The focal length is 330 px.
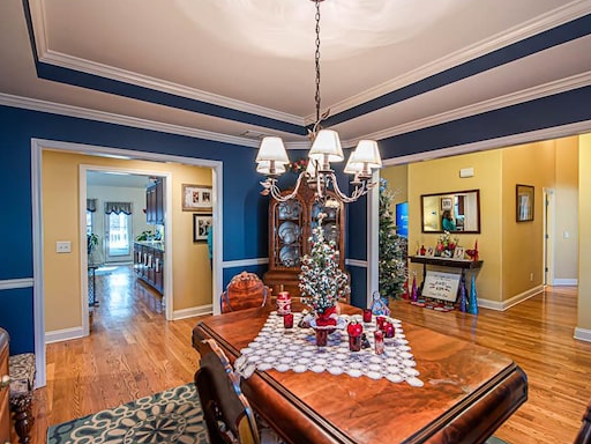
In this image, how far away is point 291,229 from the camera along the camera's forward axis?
4.12m

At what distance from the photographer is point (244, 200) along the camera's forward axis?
416 cm

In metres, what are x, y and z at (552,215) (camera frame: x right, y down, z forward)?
(5.42, -0.13, 6.60)

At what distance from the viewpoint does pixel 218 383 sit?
1164 mm

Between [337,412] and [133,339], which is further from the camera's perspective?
[133,339]

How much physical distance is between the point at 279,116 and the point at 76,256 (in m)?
3.07

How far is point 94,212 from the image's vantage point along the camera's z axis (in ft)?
36.3

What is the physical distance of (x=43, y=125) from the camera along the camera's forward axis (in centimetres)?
305

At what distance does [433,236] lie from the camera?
231 inches

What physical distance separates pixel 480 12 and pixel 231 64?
1672mm

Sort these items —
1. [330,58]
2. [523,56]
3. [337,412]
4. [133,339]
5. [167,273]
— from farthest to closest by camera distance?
[167,273] > [133,339] > [330,58] > [523,56] > [337,412]

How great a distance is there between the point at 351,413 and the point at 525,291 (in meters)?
5.92

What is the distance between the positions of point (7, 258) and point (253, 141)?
2.52 meters

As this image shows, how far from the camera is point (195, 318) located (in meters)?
5.06

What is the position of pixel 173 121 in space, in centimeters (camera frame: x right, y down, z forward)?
(-119, -99, 346)

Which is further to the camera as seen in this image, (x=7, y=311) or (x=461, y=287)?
(x=461, y=287)

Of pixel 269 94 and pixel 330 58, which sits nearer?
pixel 330 58

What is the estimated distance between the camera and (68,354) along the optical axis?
12.4 feet

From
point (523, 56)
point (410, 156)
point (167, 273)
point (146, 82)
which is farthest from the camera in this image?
point (167, 273)

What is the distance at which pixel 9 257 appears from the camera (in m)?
2.92

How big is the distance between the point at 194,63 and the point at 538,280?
673 cm

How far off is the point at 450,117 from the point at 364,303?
2.31 metres

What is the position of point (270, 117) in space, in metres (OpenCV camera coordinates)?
(-0.25, -1.11, 3.62)
